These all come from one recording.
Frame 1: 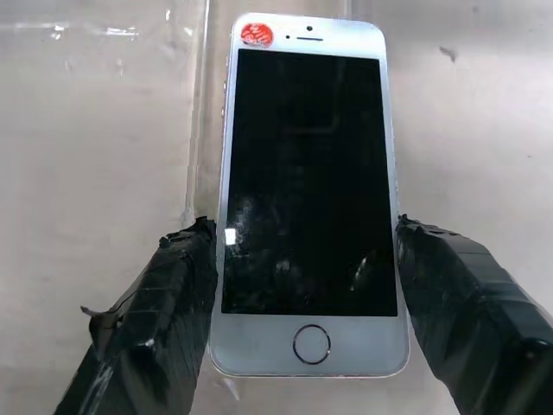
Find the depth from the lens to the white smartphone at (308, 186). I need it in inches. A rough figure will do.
Roughly 4 inches.

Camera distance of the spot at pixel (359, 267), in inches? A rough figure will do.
Roughly 4 inches.

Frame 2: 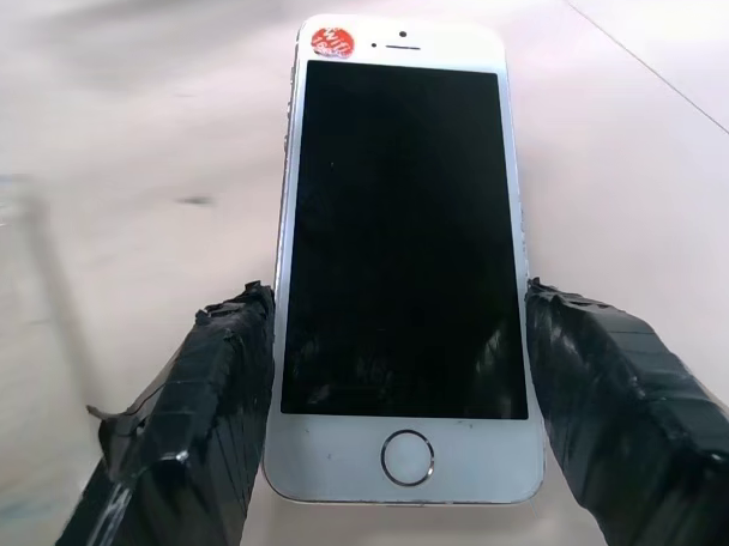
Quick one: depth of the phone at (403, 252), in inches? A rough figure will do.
Roughly 4 inches.

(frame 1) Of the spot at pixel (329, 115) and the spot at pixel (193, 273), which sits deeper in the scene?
The spot at pixel (329, 115).

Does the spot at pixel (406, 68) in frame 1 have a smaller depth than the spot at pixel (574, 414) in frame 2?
Nope.

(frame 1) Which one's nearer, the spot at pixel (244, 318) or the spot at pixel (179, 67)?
The spot at pixel (244, 318).

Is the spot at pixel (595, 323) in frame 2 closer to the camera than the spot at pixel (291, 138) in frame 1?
Yep.

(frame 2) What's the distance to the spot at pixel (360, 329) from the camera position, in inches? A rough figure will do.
Roughly 4 inches.

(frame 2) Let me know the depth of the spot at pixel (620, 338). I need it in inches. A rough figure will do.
Roughly 3 inches.

